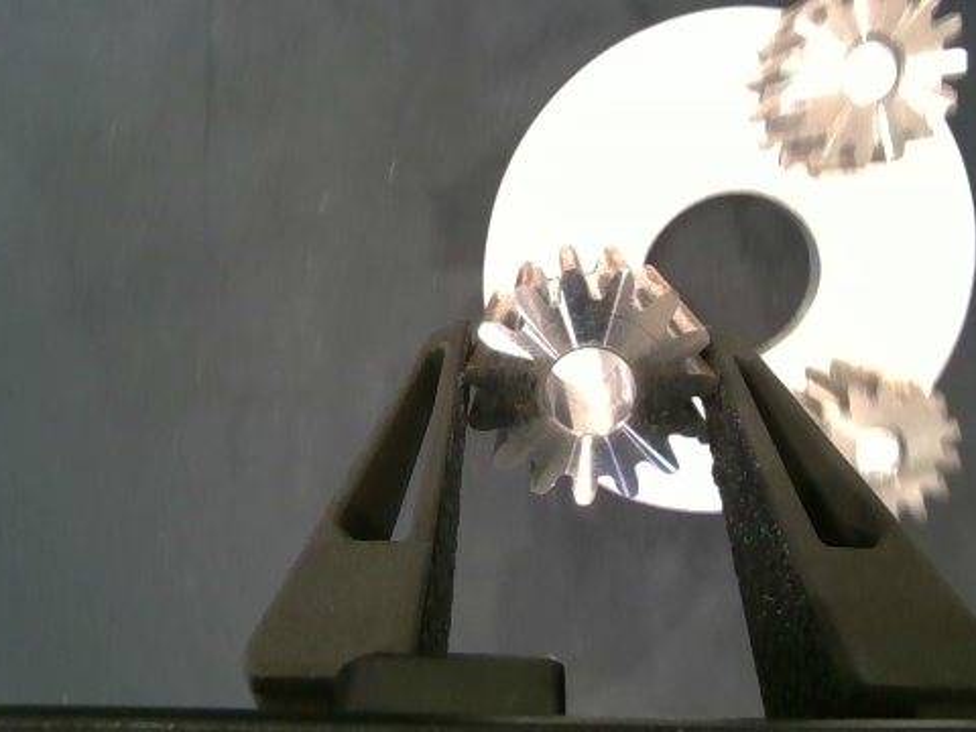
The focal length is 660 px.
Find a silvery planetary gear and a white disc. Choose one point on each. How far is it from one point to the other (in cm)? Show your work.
Silvery planetary gear: at (887, 423), depth ≈ 17.1 cm
White disc: at (639, 145), depth ≈ 17.8 cm
Gap across the image ≈ 9.8 cm
Depth gap = 17.8 − 17.1 = 0.7 cm
Distance = √(gap across the image² + depth gap²) = √(9.8² + 0.7²) = 9.8 cm
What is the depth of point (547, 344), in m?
0.113
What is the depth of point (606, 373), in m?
0.113
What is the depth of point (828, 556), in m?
0.075
